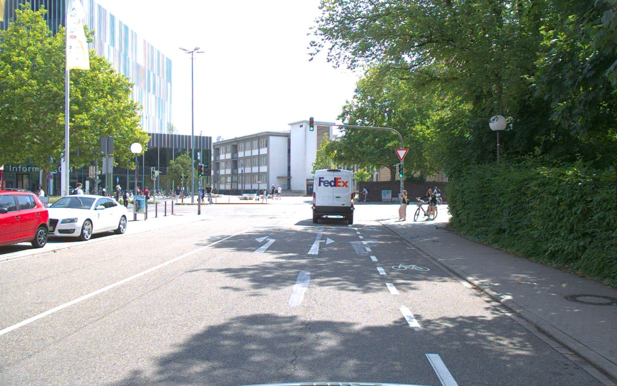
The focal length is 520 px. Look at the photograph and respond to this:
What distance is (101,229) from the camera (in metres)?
17.6

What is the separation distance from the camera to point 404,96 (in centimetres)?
2713

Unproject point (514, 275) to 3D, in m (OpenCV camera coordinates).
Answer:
(3.72, 1.51, 9.62)

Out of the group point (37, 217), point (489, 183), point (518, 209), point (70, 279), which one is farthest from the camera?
point (489, 183)

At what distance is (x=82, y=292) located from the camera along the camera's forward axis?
7.86m

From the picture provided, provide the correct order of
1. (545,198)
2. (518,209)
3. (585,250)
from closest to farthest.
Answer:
1. (585,250)
2. (545,198)
3. (518,209)

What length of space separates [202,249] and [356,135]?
50639 millimetres

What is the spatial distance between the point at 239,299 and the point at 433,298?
2.87m

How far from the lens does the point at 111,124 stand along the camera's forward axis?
108ft

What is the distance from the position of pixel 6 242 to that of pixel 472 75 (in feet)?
50.3

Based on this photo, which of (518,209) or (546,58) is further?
(518,209)

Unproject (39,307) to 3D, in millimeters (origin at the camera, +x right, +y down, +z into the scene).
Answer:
(-3665, 1507, 6943)

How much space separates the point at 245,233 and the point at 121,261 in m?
7.91

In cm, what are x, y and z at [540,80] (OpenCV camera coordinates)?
(464, -213, 1059)

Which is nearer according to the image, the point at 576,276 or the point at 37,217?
the point at 576,276

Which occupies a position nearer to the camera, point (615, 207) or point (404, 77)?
point (615, 207)

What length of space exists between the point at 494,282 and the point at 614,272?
2017 mm

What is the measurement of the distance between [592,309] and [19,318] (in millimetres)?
7235

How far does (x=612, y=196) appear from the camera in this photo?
338 inches

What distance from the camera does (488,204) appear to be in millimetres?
15676

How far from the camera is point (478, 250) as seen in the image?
543 inches

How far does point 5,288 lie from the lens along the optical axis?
8.39 meters

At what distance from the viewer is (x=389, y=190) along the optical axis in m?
63.4
